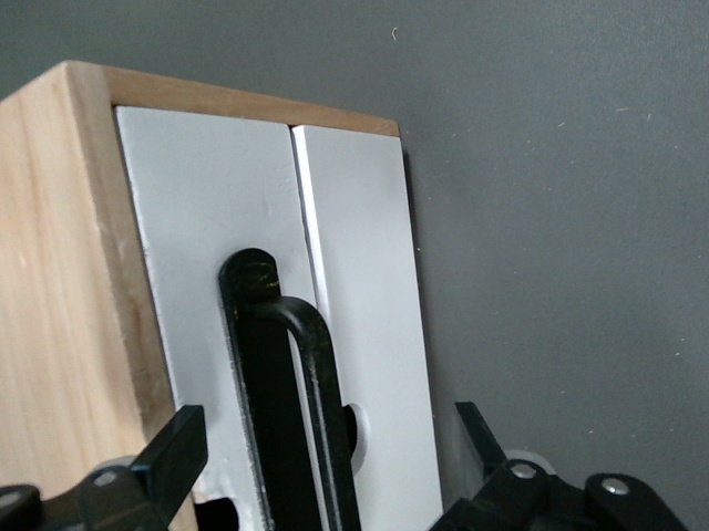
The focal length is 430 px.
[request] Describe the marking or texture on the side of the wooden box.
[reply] Light wood grain
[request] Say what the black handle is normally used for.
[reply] It is normally gripped to pull something open or push it closed.
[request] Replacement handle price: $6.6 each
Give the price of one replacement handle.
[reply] $6.6
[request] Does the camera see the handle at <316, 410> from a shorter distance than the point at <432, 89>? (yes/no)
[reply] Yes
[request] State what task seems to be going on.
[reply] The gripper seems to be approaching the black handle, perhaps to open the wooden box's white front.
